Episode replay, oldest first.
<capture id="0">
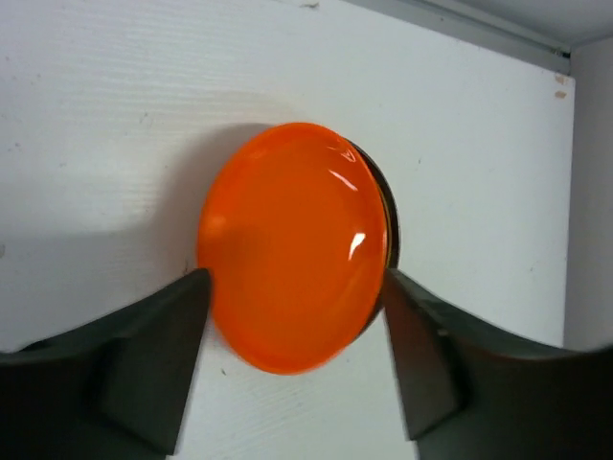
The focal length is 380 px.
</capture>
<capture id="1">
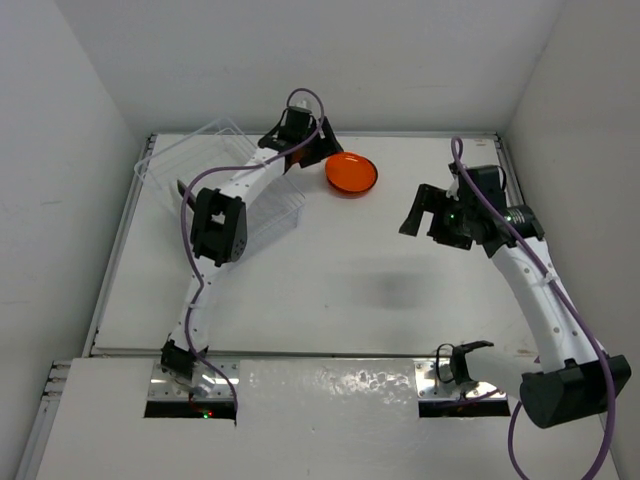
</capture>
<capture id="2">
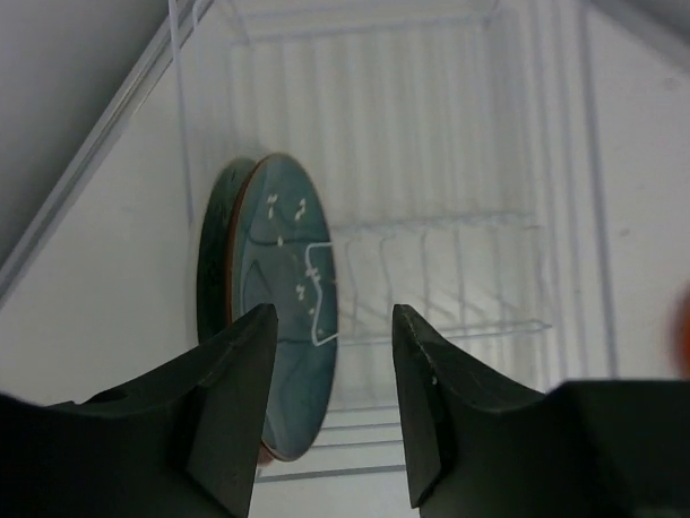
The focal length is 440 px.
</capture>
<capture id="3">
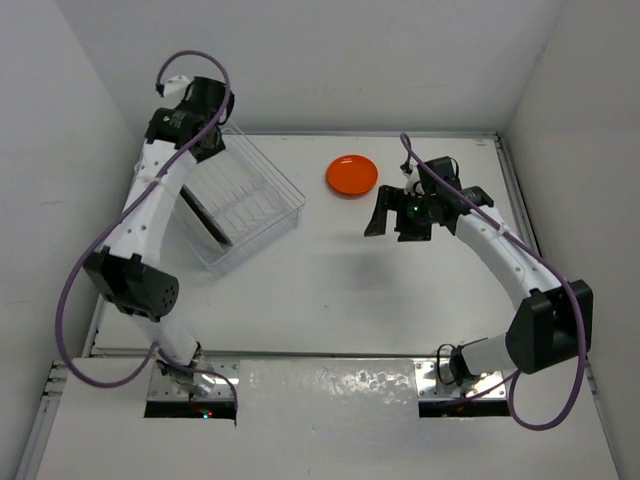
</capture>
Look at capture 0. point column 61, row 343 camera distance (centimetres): 7.5
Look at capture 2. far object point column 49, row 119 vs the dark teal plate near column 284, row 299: point column 49, row 119
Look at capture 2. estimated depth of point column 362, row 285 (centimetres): 43.7
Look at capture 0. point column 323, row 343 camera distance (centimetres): 25.5
